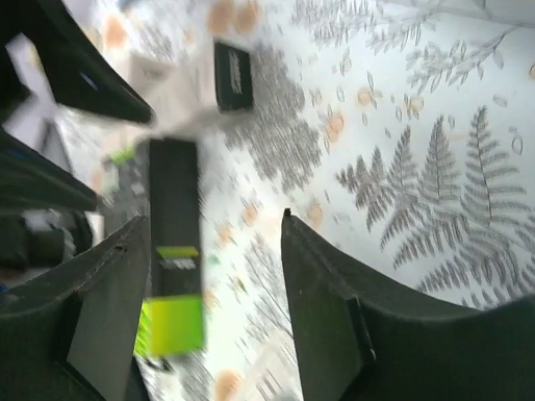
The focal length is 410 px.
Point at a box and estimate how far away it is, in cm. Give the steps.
Position in the image: (150, 180)
Opposite edges: (148, 138), (155, 357)
Apparent size = sqrt((155 - 148)**2 + (357 - 138)**2) = 219 px
Actual size ~ 17.6 cm
Depth = focal length * actual size / apparent size = 410 * 17.6 / 219 = 32.9 cm
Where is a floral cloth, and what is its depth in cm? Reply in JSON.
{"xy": [398, 126], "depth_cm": 22.6}
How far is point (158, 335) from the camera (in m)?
0.32
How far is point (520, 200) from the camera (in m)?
0.18
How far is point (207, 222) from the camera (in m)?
0.36
